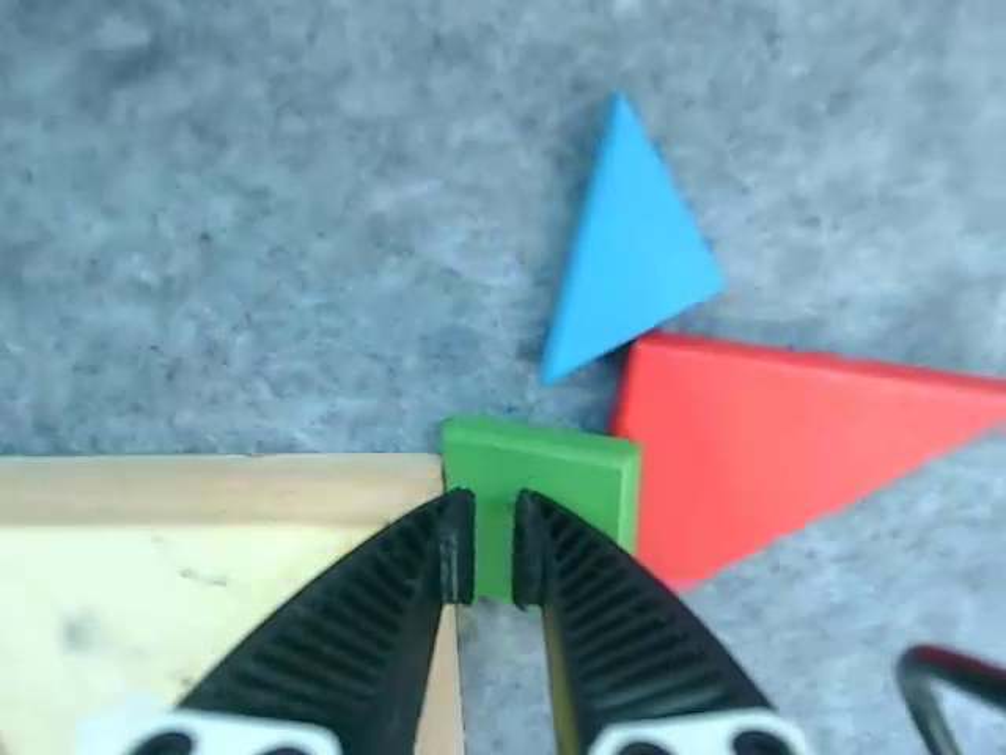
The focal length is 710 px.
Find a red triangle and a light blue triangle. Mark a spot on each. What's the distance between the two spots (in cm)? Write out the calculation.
Red triangle: at (771, 449), depth ≈ 12.1 cm
Light blue triangle: at (629, 254), depth ≈ 10.8 cm
Offset across the image ≈ 4.0 cm
Depth offset = 12.1 - 10.8 = 1.3 cm
Straight-line distance = sqrt(offset across the image^2 + depth offset^2) = sqrt(4.0^2 + 1.3^2) = 4.2 cm
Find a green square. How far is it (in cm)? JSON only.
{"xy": [543, 474], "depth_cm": 12.3}
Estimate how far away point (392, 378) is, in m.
0.128
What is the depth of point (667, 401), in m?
0.119
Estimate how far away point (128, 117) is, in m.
0.111
